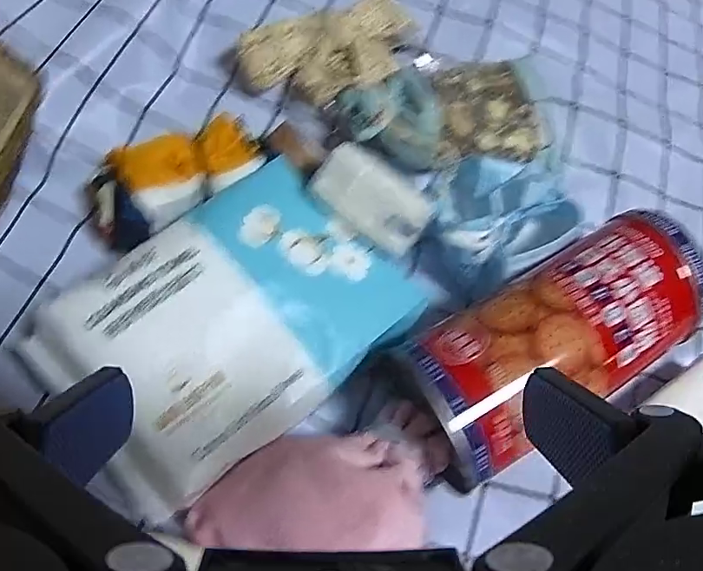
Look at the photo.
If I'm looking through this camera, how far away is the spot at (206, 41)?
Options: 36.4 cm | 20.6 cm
36.4 cm
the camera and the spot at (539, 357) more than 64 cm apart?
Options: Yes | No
No
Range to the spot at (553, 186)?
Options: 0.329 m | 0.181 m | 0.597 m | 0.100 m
0.329 m
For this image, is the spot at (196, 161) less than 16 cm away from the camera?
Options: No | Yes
No
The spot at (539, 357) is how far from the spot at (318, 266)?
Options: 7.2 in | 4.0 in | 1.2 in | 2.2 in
4.0 in
